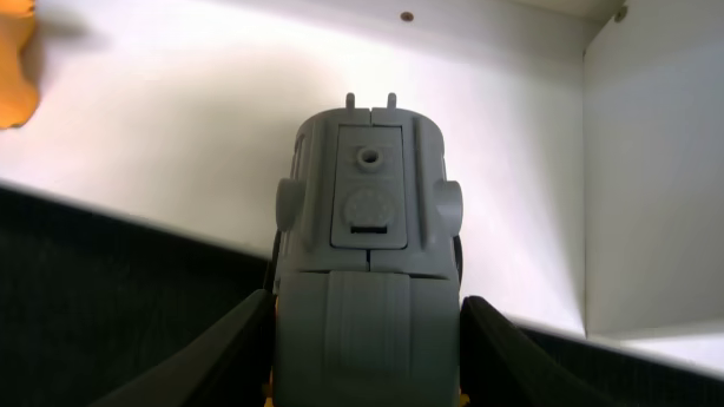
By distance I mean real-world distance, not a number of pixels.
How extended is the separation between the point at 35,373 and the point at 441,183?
260 mm

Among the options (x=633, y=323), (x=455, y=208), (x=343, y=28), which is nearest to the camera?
(x=455, y=208)

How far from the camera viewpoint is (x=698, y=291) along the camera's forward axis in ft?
0.424

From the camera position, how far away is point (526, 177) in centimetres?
19.8

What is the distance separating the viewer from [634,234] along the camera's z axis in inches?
6.44

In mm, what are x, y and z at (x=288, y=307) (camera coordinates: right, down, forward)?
(-15, 22, 79)

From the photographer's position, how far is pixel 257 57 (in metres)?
0.209

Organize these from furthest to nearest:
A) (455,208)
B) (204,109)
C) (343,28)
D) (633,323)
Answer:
1. (343,28)
2. (204,109)
3. (633,323)
4. (455,208)

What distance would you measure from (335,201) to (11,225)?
0.278m

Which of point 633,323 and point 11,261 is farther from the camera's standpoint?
point 11,261

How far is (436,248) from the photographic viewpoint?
8.5 cm

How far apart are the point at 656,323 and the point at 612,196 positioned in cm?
6.4

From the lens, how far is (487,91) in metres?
0.218

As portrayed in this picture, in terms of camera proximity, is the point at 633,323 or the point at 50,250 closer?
the point at 633,323

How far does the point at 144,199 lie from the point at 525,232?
0.178 metres

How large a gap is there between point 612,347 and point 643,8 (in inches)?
6.67

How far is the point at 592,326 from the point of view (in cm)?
17.0

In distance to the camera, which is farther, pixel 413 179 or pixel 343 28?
pixel 343 28

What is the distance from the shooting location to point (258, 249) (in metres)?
0.167

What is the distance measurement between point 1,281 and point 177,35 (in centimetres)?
18.8

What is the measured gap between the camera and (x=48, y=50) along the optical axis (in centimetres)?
19.8

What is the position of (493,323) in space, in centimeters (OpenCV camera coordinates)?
(2.6, 2.4, 7.6)

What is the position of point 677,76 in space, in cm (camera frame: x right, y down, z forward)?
(13.2, -5.3, 16.4)
